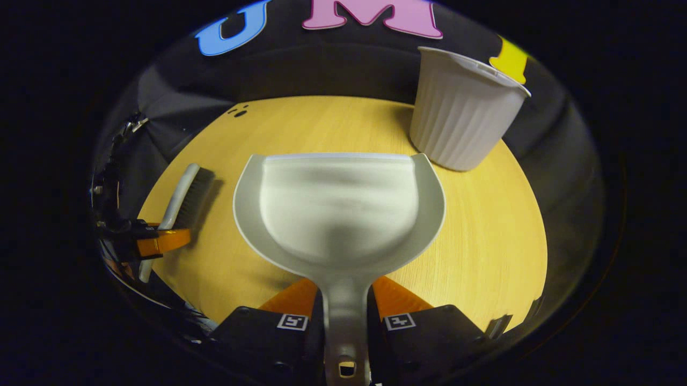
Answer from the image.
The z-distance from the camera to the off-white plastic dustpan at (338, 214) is 15.7 cm.
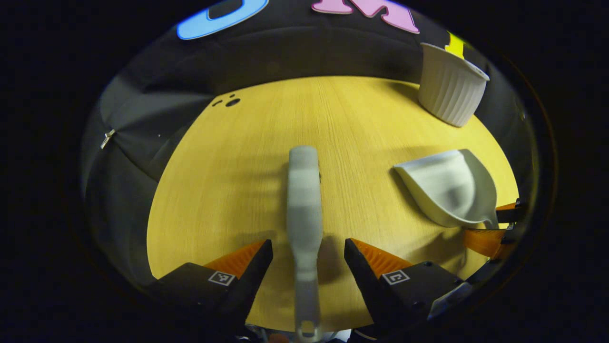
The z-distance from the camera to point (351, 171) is 20.1 cm.
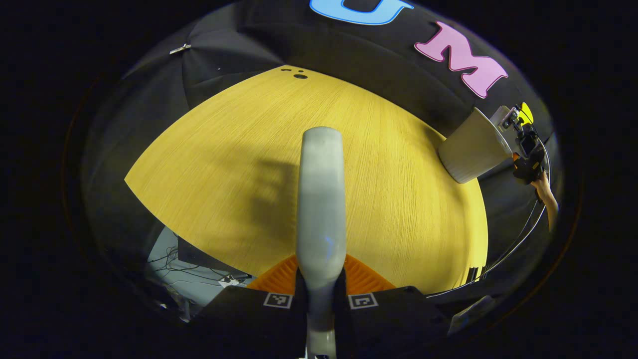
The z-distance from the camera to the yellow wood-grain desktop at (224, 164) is 19.4 cm.
